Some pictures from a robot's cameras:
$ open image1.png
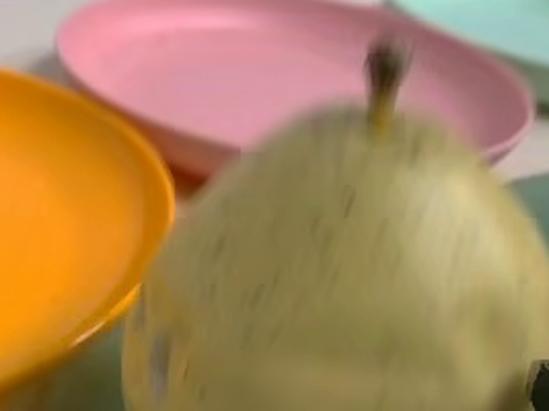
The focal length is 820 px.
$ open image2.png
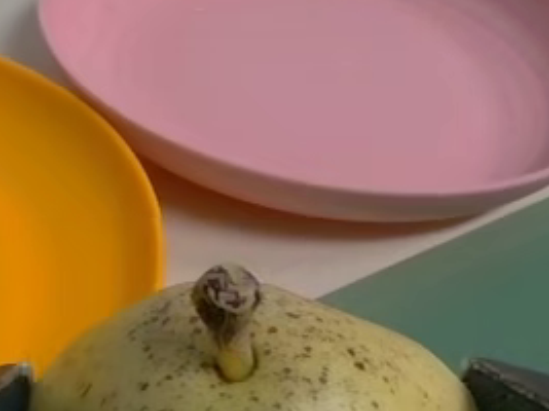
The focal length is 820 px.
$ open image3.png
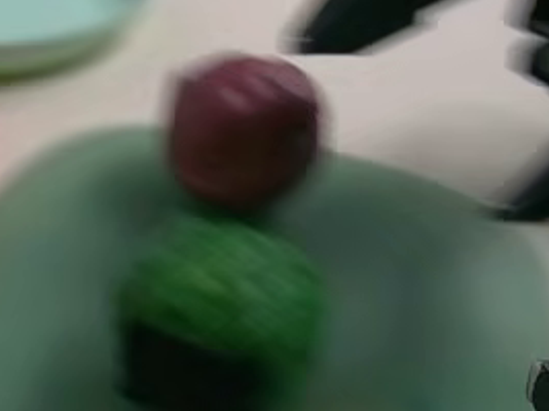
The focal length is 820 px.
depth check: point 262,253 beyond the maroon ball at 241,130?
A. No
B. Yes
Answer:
A
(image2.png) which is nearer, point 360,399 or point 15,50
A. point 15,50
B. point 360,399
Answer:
B
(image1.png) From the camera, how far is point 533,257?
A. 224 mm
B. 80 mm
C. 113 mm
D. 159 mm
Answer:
C
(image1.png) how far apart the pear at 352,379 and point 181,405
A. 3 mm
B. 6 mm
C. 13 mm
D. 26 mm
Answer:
D
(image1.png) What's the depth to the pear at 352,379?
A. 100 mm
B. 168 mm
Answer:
A
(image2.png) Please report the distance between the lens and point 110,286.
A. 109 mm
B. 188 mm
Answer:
B
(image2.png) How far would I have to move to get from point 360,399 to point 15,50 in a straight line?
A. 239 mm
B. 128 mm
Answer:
A
